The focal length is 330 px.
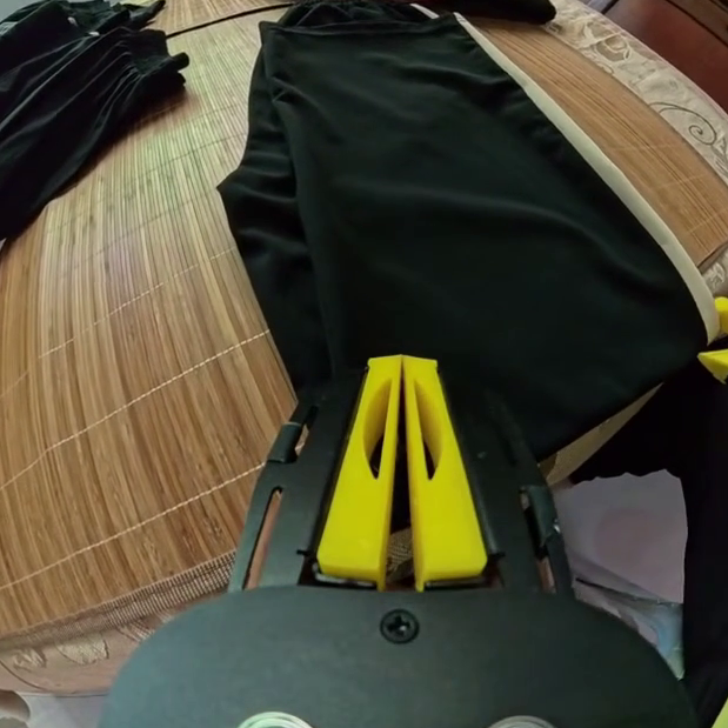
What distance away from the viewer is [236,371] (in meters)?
0.249

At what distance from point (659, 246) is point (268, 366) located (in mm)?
409

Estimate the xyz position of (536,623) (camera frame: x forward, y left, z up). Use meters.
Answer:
(0.041, -0.028, -0.045)

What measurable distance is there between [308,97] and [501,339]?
350 millimetres

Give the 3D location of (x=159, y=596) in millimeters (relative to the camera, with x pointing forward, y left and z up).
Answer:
(190, 162, -175)

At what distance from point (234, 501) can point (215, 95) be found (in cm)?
54.1

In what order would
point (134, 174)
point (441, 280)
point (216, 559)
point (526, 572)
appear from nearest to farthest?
point (526, 572) → point (216, 559) → point (441, 280) → point (134, 174)

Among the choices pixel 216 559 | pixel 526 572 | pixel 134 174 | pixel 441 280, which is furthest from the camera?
pixel 134 174

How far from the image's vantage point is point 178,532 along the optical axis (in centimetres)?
20.8

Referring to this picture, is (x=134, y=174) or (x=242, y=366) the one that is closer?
(x=242, y=366)

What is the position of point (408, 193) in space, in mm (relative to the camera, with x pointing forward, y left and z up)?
(280, -38, 157)

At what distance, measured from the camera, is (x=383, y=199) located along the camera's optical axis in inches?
10.93

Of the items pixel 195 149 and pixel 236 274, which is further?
pixel 195 149

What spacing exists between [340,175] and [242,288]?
0.138m

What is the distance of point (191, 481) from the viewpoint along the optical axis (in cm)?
22.1

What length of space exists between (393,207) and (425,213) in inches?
1.13

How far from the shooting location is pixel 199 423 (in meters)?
0.235

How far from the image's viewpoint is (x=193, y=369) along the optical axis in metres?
0.249

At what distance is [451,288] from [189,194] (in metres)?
0.295

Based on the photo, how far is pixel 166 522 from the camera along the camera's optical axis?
21.0cm

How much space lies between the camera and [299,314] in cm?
24.0

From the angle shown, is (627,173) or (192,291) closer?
(192,291)

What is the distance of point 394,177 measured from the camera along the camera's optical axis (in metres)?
0.289
